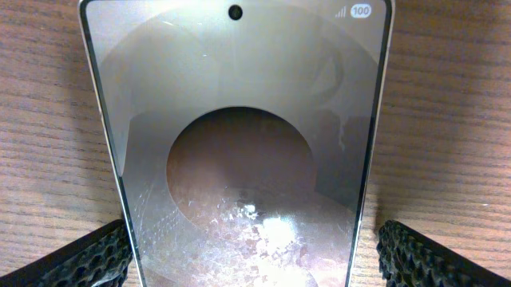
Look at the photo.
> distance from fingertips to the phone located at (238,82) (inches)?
2.2
